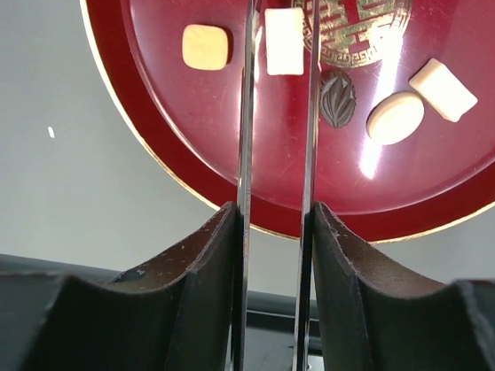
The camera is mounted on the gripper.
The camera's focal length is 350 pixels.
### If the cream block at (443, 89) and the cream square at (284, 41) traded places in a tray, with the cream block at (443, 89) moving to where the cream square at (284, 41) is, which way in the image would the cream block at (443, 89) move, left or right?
left

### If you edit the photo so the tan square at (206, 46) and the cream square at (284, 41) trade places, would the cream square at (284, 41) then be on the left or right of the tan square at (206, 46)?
left

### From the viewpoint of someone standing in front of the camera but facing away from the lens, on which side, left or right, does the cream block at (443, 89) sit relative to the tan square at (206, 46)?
right

